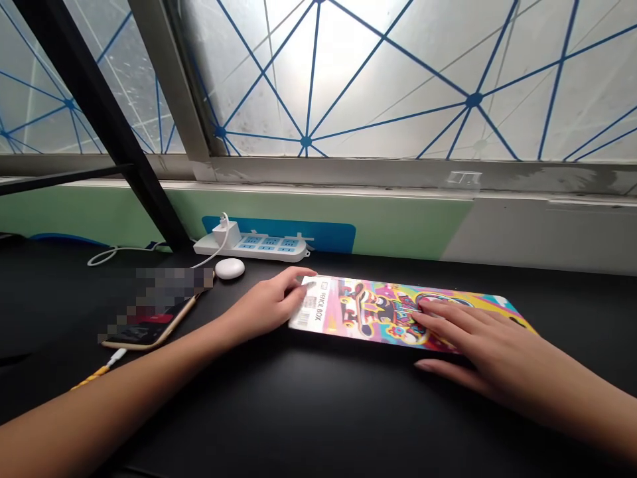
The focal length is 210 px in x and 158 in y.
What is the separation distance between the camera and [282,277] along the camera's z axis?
27.0 centimetres

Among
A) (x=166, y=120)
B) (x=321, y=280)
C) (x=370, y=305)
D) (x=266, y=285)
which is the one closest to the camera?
(x=266, y=285)

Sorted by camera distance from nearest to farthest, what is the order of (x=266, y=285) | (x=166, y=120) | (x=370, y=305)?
(x=266, y=285) → (x=370, y=305) → (x=166, y=120)

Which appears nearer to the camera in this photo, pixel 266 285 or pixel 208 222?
pixel 266 285

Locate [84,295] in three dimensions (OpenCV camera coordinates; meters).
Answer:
(-1.173, 0.376, 0.979)

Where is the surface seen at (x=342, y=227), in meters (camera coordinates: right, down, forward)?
(0.050, -0.032, 0.445)

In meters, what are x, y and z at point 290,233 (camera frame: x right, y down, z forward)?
(-0.063, -0.017, 0.465)

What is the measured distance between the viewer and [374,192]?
40.1 centimetres

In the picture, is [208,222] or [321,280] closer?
[321,280]

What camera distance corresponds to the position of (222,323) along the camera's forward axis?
21.8cm

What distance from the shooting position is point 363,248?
46.9cm

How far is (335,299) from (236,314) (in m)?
0.133

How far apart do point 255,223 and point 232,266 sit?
0.142 meters

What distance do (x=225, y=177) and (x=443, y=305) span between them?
498 millimetres

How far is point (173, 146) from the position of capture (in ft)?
1.530

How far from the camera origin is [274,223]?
0.454 metres

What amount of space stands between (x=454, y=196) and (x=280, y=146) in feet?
1.131

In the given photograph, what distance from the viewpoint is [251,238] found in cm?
46.5

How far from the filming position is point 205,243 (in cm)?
43.3

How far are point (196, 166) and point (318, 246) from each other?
351 millimetres

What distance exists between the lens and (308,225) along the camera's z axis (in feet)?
1.471

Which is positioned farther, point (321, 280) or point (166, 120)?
point (166, 120)

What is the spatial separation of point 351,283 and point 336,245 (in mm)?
163
